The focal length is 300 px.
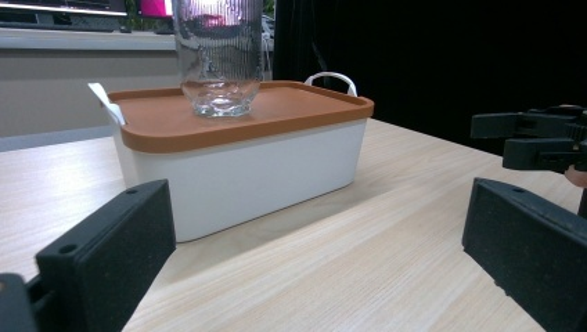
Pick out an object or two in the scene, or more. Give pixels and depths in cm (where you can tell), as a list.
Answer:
- orange lid [291,107]: 33.1 cm
- clear glass jar [219,62]
- white box [249,169]: 26.0 cm

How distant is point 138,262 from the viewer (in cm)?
7.5

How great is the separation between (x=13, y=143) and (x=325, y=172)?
1570 mm

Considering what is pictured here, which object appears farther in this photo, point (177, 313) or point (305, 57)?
point (305, 57)

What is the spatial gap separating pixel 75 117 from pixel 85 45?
13.00 inches

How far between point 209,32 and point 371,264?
9.19 inches

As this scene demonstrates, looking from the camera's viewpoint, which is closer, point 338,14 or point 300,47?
point 338,14

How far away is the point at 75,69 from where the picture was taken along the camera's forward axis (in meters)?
1.302

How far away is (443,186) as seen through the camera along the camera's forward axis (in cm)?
38.2

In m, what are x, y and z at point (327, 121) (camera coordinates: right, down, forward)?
(0.032, -0.043, 0.288)

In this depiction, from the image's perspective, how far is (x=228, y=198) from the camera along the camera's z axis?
0.849 feet

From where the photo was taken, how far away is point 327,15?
1438 millimetres

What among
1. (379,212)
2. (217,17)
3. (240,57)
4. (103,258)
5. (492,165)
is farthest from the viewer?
(492,165)

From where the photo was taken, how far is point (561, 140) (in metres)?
0.216

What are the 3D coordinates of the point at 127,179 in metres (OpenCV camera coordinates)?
(-0.158, 0.012, 0.287)

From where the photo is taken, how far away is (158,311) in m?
0.193

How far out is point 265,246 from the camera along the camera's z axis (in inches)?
10.13
